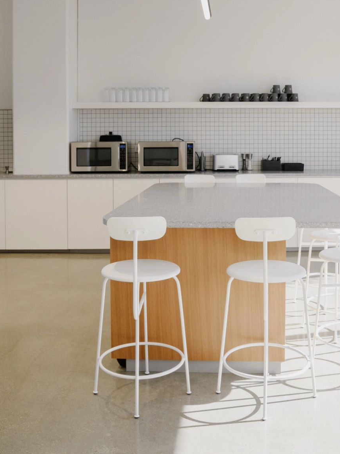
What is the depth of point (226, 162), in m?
6.262
